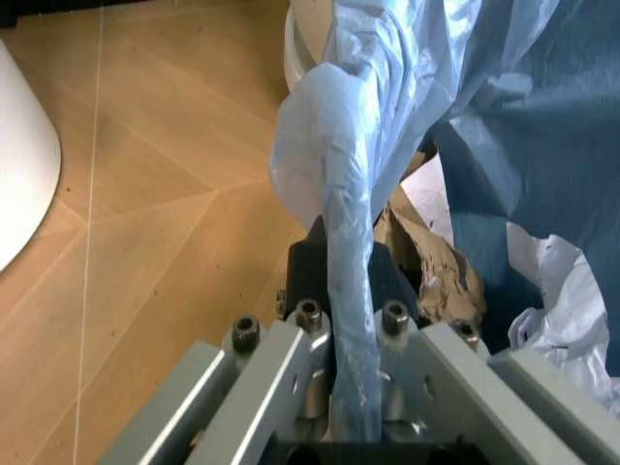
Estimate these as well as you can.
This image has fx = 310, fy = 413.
depth offset the spot at pixel x=66, y=44 relative to the spot at pixel x=44, y=232 (m) = 0.162
the light-blue bag located at x=349, y=292 observed depth (m) = 0.094
sensor-to-spot at pixel x=433, y=56 distance (m) = 0.135
the spot at pixel x=387, y=64 camera depth (m) = 0.114
the spot at pixel x=260, y=390 depth (from camera) (m) = 0.071
closer to viewer the spot at pixel x=160, y=432 vs the spot at pixel x=554, y=56 = spot at pixel x=160, y=432
